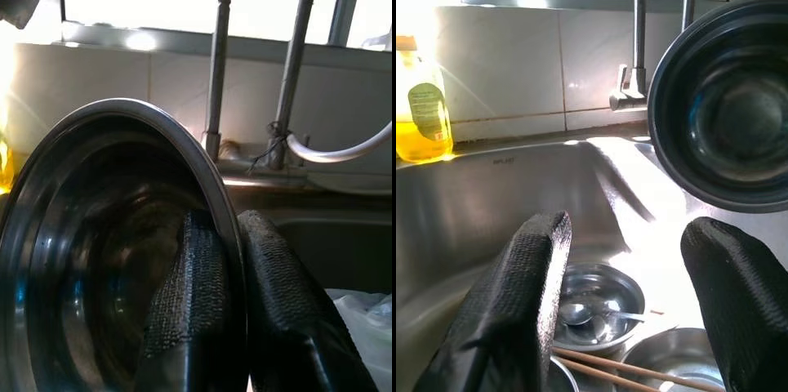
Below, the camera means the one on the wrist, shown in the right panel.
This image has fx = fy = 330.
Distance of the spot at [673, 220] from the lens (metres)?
approximately 0.48 m

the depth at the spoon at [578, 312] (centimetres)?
approximately 44 cm

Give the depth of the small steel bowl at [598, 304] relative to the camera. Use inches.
approximately 18 in

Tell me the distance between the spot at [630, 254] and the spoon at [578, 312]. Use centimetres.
approximately 14 cm

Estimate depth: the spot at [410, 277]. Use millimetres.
approximately 424 mm

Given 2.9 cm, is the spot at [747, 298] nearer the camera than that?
no

